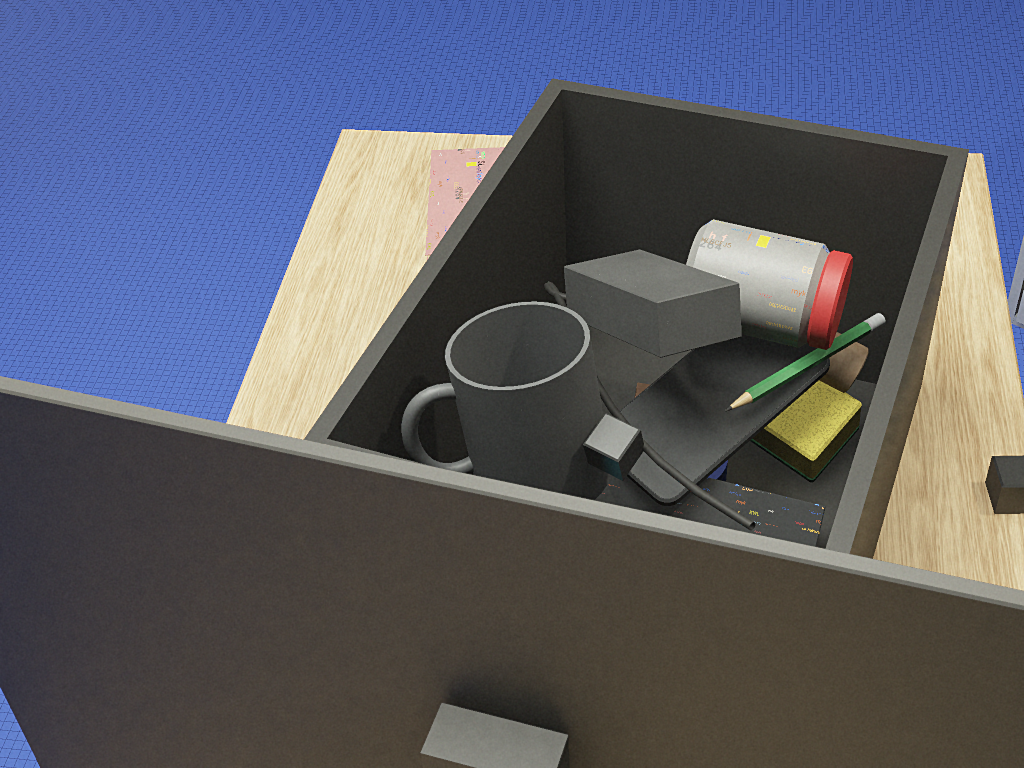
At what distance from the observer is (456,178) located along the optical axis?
52.44 inches

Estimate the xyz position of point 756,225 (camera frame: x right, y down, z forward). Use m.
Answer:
(0.180, -0.117, 1.070)

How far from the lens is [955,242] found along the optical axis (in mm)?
1254

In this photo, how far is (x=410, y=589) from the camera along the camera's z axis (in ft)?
1.833

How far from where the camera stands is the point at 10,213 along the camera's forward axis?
111.57 inches

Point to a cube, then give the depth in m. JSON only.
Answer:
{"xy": [614, 446], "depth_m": 0.847}

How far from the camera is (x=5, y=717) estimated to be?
198.0cm

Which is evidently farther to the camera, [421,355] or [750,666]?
[421,355]

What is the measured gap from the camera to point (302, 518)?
1.804 ft

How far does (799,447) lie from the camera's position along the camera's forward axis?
1027mm

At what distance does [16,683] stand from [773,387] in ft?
1.668

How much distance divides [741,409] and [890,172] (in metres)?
0.195

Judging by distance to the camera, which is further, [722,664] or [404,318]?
[404,318]

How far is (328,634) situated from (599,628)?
125 millimetres

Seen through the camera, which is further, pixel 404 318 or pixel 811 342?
pixel 811 342

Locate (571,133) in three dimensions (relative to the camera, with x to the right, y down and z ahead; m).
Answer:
(0.044, -0.186, 1.078)

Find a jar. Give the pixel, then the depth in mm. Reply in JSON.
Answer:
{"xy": [777, 281], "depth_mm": 947}

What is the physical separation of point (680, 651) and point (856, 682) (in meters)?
0.063

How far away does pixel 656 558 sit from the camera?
1.639 feet
